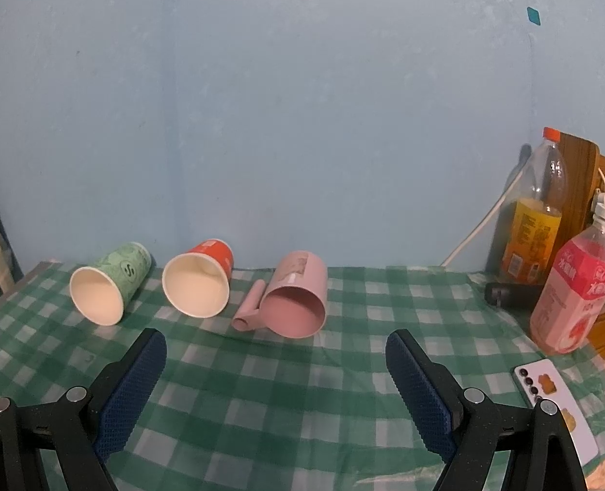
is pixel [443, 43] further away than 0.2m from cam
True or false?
True
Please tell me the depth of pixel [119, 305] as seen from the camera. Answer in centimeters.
34.0cm.
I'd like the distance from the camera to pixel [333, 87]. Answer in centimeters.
The camera is 35.6cm from pixel [333, 87].
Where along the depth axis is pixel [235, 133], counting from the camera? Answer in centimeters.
Maybe 38.4cm.
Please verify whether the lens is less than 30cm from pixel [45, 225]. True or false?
False
